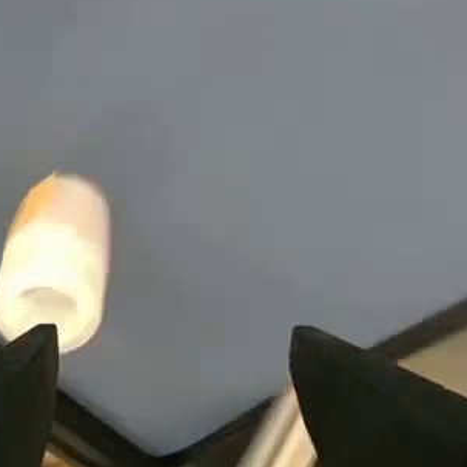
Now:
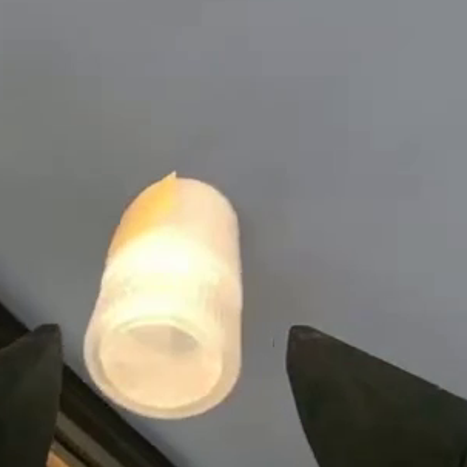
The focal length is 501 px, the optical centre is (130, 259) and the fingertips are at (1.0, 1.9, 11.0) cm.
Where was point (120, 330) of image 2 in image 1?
[16, 294]
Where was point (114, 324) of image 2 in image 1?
[12, 290]
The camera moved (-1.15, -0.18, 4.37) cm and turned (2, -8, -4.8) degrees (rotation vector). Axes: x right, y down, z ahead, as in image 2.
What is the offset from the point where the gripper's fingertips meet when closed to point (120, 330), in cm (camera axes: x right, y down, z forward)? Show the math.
Same point in image 1: (16, 294)
Lens distortion: small
Corrected for the turn = (16, 294) rotated by (-2, 8, 4.8) degrees = (84, 304)
Parallax in x = 84 - 120 = -36 px
Pixels from centre = 84 - 130 = -46 px
Depth = (focal length × move right - pixels from centre × move ahead) / parallax = (501 × (-1.15) - (-46) × 4.37) / (-36) = (-576.15 - (-201.02)) / (-36) = -375.13 / (-36) = 10.4 cm
Right of the camera = (x - centre x) × depth / focal length = (120 - 130) × 10.4 / 501 = -0.2 cm
Down from the camera = (y - centre y) × depth / focal length = (330 - 259) × 10.4 / 501 = 1.5 cm
Offset = (right, down, depth) - fingertips = (-0.2, 1.5, 10.4) - (1.0, 1.9, 11.0) = (-1.2, -0.4, -0.6) cm
If I closed now, would that point be between the fingertips? yes
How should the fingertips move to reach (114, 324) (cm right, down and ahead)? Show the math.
Same point in image 1: (12, 290)
Lens distortion: small
Corrected for the turn = (12, 290) rotated by (-2, 8, 4.8) degrees = (81, 300)
Parallax in x = 81 - 114 = -33 px
Pixels from centre = 81 - 130 = -49 px
Depth = (focal length × move right - pixels from centre × move ahead) / parallax = (501 × (-1.15) - (-49) × 4.37) / (-33) = (-576.15 - (-214.13)) / (-33) = -362.02 / (-33) = 11.0 cm
Right of the camera = (x - centre x) × depth / focal length = (114 - 130) × 11.0 / 501 = -0.4 cm
Down from the camera = (y - centre y) × depth / focal length = (324 - 259) × 11.0 / 501 = 1.4 cm
Offset = (right, down, depth) - fingertips = (-0.4, 1.4, 11.0) - (1.0, 1.9, 11.0) = (-1.4, -0.5, 0.0) cm
If I closed now, would that point be between the fingertips? yes
